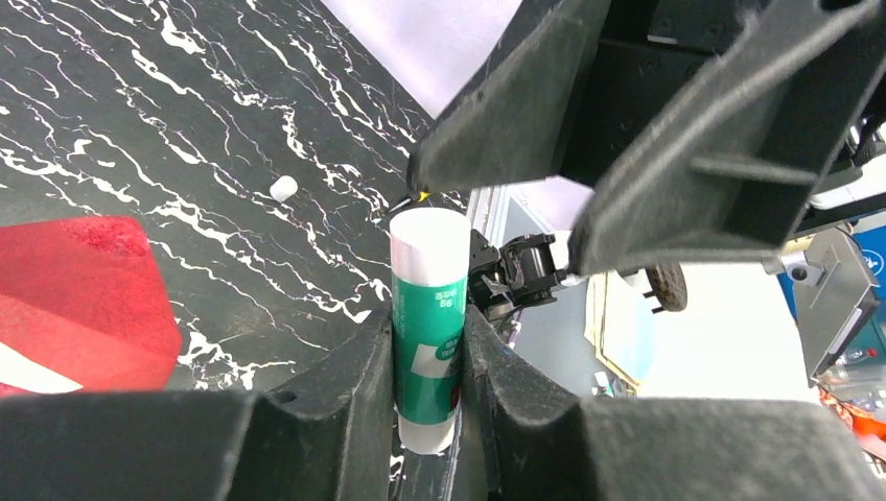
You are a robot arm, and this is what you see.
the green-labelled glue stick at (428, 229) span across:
18 millimeters.
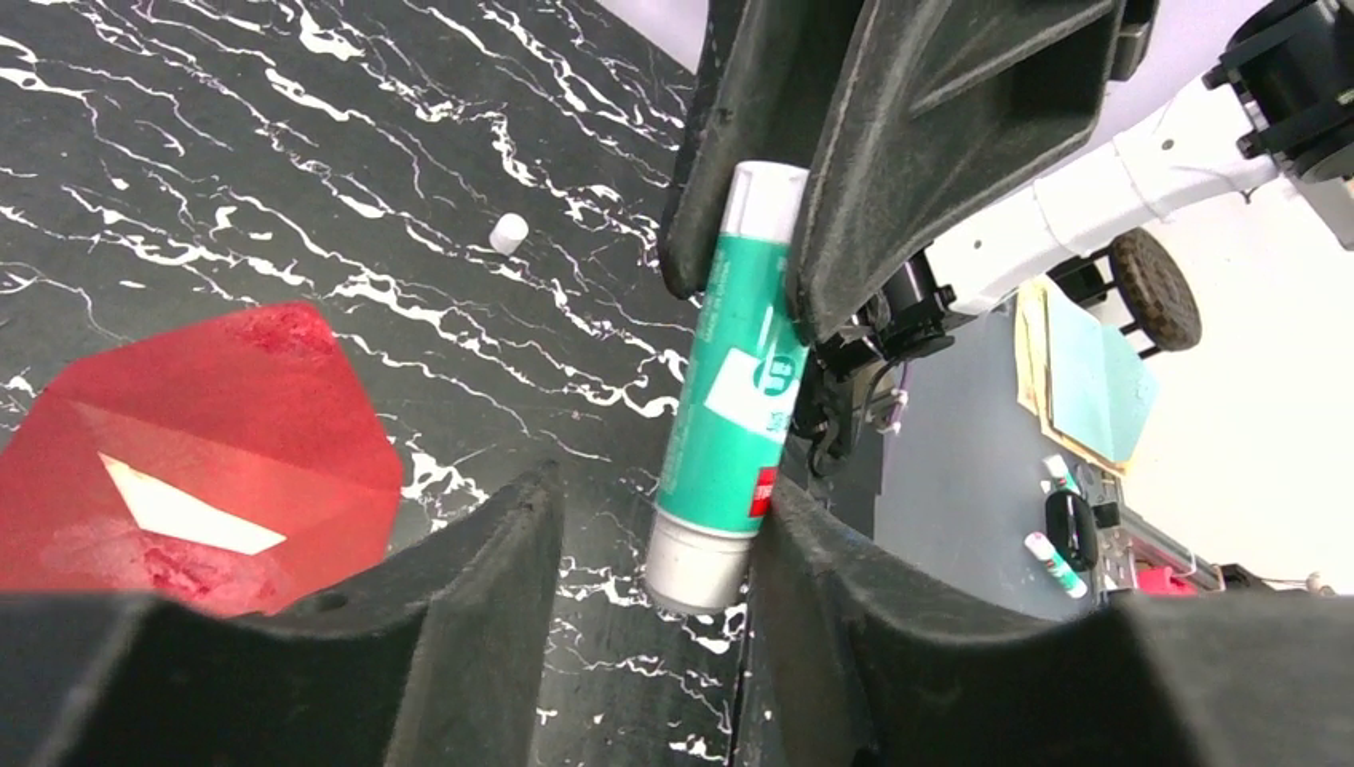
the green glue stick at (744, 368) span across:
18 millimeters.
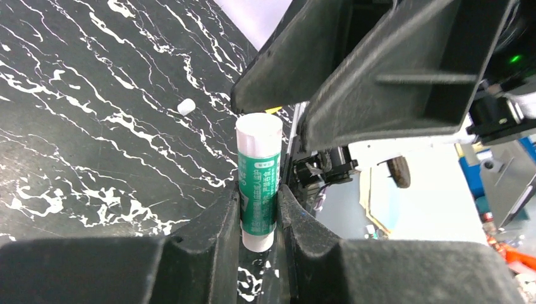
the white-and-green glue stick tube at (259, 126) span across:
18 millimeters.
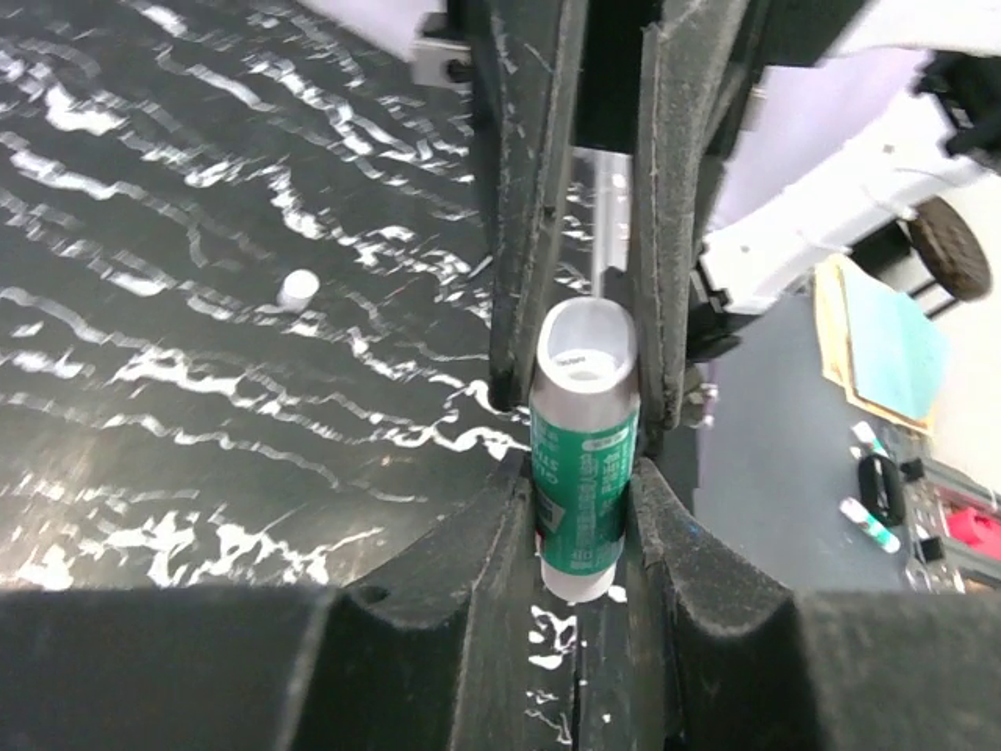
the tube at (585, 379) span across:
18 millimeters.
